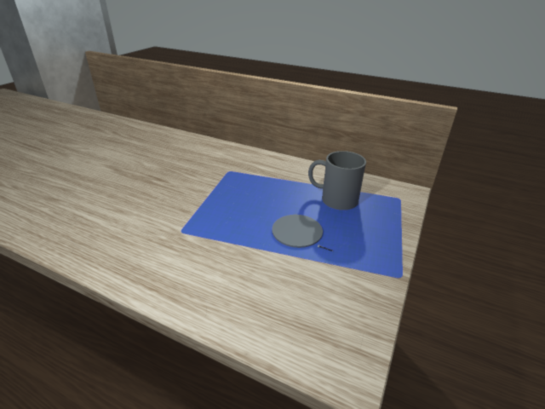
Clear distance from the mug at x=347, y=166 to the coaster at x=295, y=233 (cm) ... 6.2 cm
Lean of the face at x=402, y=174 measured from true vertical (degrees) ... 0°
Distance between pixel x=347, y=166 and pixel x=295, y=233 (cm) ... 20.4 cm
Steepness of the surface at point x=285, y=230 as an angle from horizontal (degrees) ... 0°
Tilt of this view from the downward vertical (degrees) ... 55°
